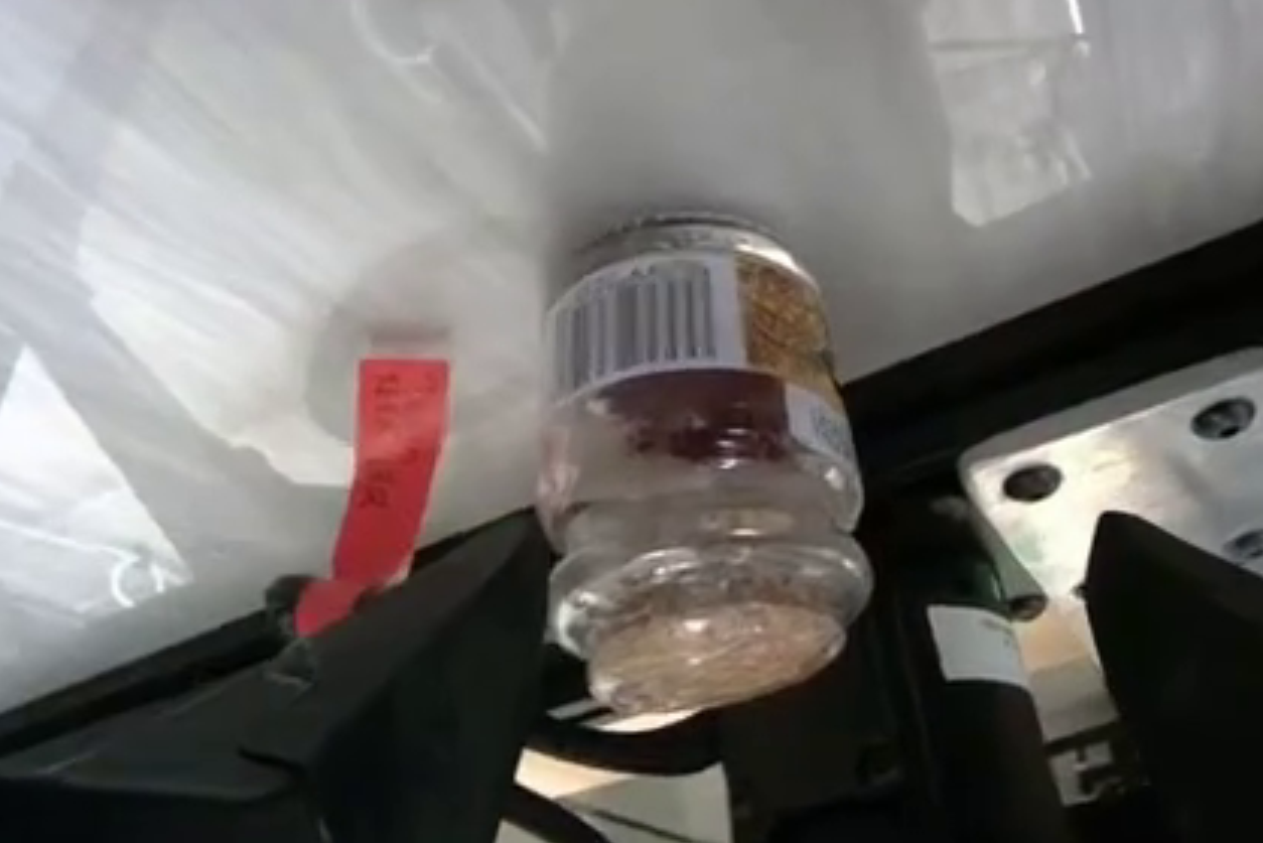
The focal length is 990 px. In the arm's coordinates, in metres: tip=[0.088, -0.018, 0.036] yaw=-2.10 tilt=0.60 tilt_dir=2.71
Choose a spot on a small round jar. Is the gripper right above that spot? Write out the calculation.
Small round jar: at (702, 454)
Going straight down, the gripper lands at: (816, 383)
Error right in the image ≈ -0.015 m
Error up in the image ≈ 0.002 m
Image right, in the arm's axes = (cos(yaw), sin(yaw)) = (cos(-2.10), sin(-2.10)) = (-0.505, -0.863)
Image up, in the arm's axes = (-sin(yaw), cos(yaw)) = (0.863, -0.505)
Move = error right · image right + error up · image up = -0.015 · (-0.505, -0.863) + 0.002 · (0.863, -0.505) = (0.009, 0.012) m
Target = tip + move = (0.088, -0.018) + (0.009, 0.012) = (0.097, -0.006) m
Length of the move = √(0.009² + 0.012²) = 0.015 m
Lined up (within 0.02 m)? 0.015 < 0.02, so yes
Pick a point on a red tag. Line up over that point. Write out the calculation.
Red tag: at (385, 469)
Going straight down, the gripper lands at: (816, 383)
Error right in the image ≈ -0.067 m
Error up in the image ≈ -0.037 m
Image right, in the arm's axes = (cos(yaw), sin(yaw)) = (cos(-2.10), sin(-2.10)) = (-0.505, -0.863)
Image up, in the arm's axes = (-sin(yaw), cos(yaw)) = (0.863, -0.505)
Move = error right · image right + error up · image up = -0.067 · (-0.505, -0.863) + (-0.037) · (0.863, -0.505) = (0.002, 0.077) m
Target = tip + move = (0.088, -0.018) + (0.002, 0.077) = (0.090, 0.059) m
Length of the move = √(0.002² + 0.077²) = 0.077 m
Lined up before the move (within 0.02 m)? 0.077 ≥ 0.02, so no
